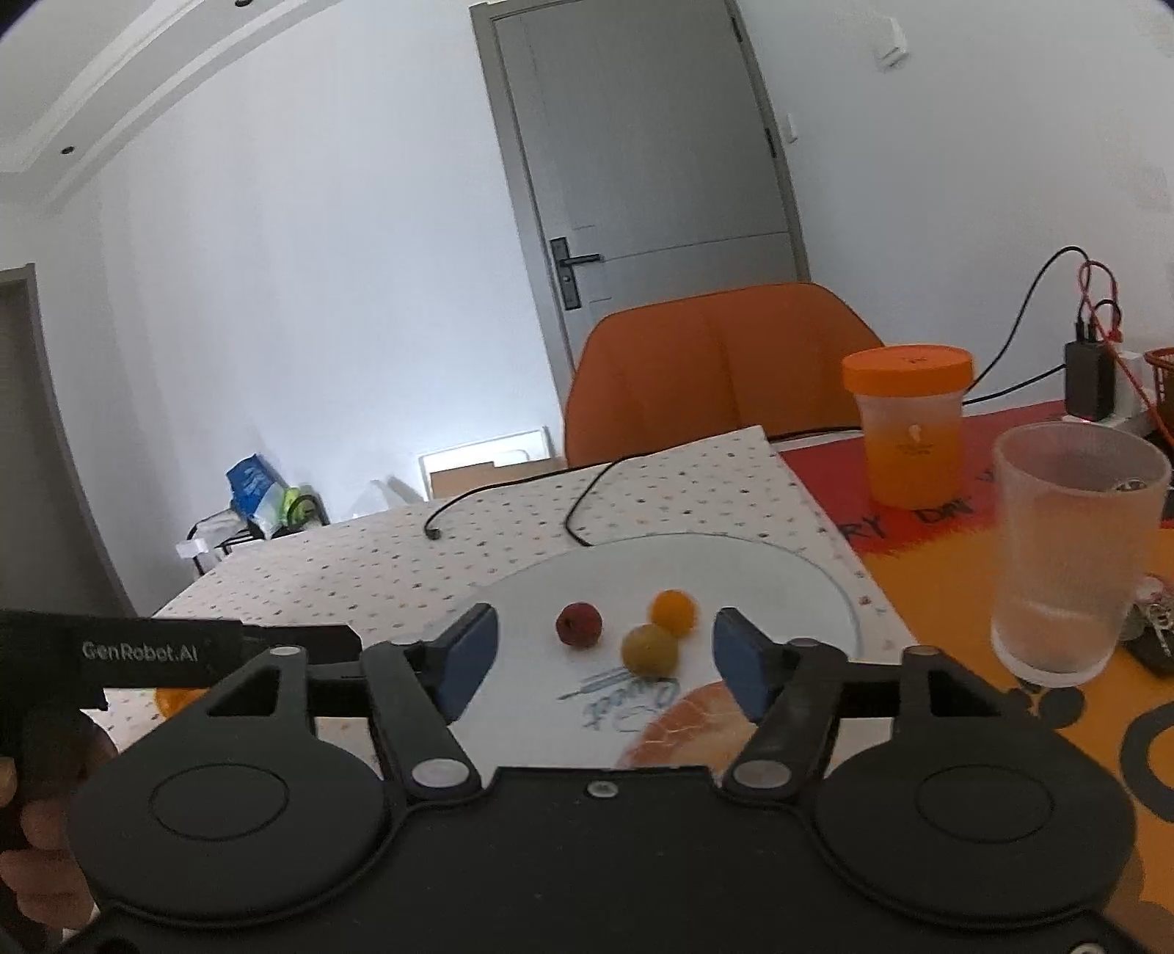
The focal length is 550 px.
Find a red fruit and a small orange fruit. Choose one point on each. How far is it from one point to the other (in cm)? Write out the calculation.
Red fruit: at (580, 624), depth ≈ 27.5 cm
Small orange fruit: at (674, 610), depth ≈ 26.8 cm
Offset across the image ≈ 4.8 cm
Depth offset = 27.5 - 26.8 = 0.7 cm
Straight-line distance = sqrt(offset across the image^2 + depth offset^2) = sqrt(4.8^2 + 0.7^2) = 4.9 cm
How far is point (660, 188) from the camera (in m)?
1.535
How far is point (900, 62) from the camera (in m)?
0.681
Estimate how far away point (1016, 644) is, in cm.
18.5
